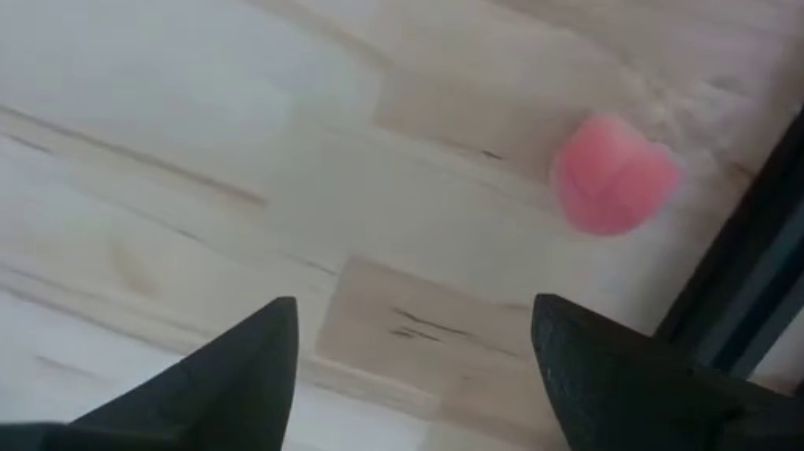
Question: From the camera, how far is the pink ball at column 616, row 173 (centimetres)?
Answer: About 14.7 centimetres.

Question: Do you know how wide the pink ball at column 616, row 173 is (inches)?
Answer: It measures about 1.3 inches.

